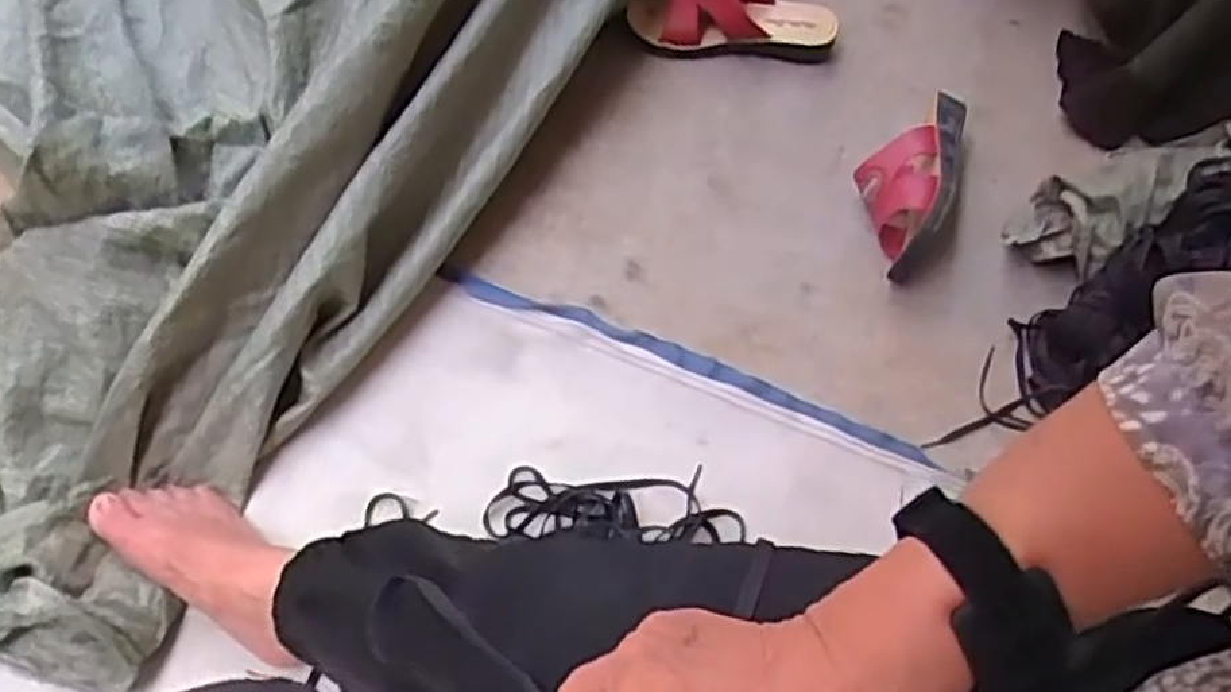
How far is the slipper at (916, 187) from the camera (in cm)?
96.1
